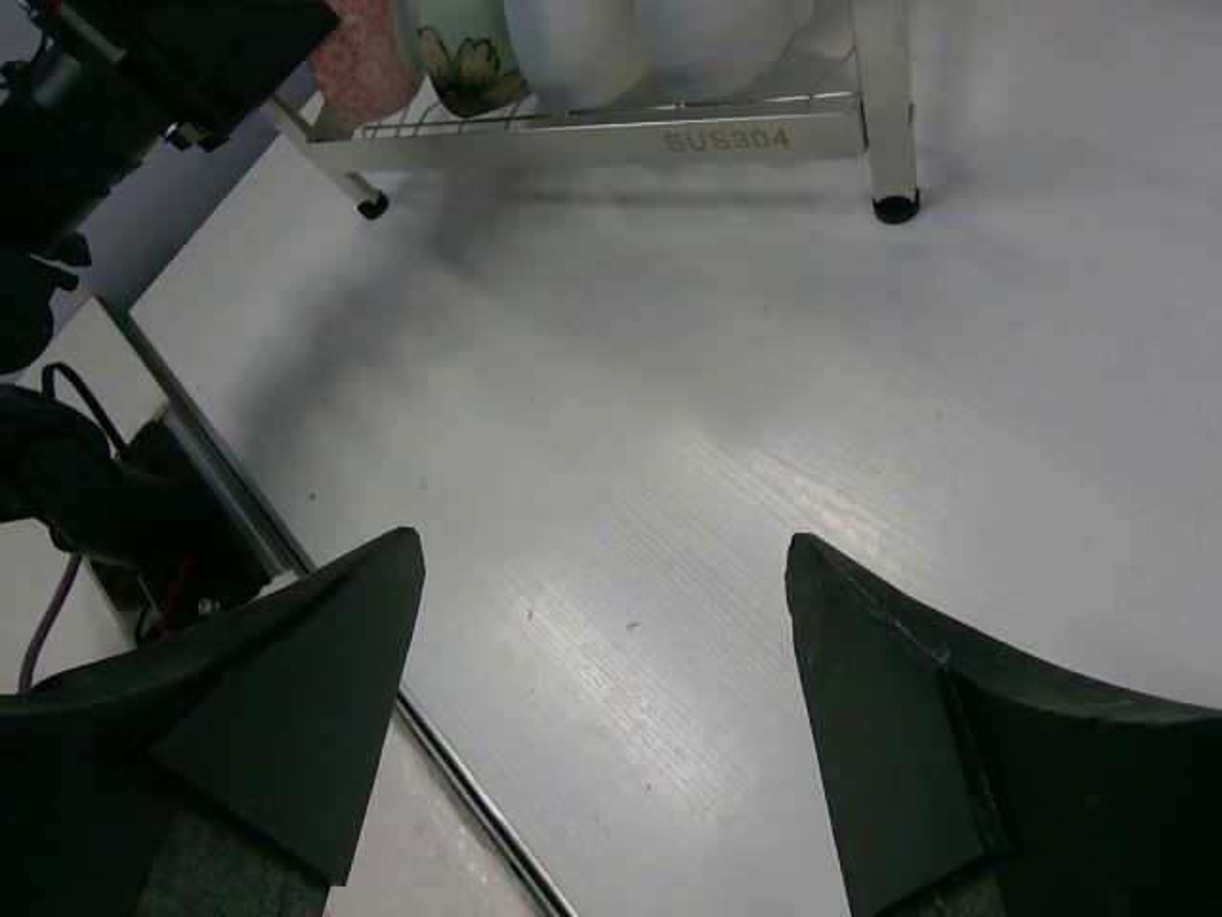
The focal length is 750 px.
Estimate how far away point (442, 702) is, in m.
0.395
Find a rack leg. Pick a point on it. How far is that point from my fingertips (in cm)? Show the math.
Where the fingertips would meet: pixel (599, 548), depth ≈ 14.9 cm
Rack leg: pixel (898, 182), depth ≈ 37.3 cm
Forward = object depth - fingertip depth = 37.3 - 14.9 = 22.4 cm
Right of the fingertips ≈ 14.1 cm
Down from the fingertips ≈ -15.5 cm
Straight-line distance = √(forward² + right² + down²) = √(22.4² + 14.1² + (-15.5)²) = 30.7 cm
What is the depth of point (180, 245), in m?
0.694
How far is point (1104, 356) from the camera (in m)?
0.328
